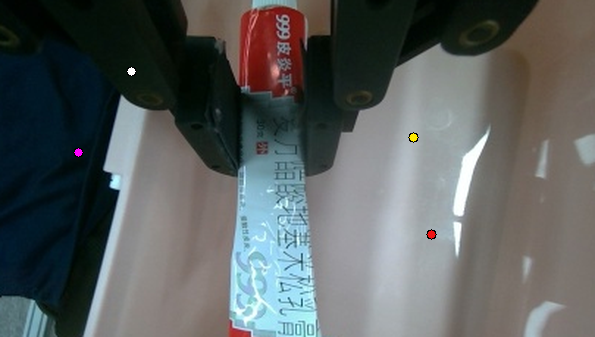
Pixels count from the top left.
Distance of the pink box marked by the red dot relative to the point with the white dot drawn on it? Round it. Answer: 0.18 meters
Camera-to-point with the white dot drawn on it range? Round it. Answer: 0.06 meters
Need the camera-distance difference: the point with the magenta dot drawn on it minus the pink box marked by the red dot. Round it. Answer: 0.10 meters
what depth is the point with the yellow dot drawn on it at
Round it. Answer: 0.19 meters
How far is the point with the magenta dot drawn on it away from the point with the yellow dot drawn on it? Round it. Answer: 0.29 meters
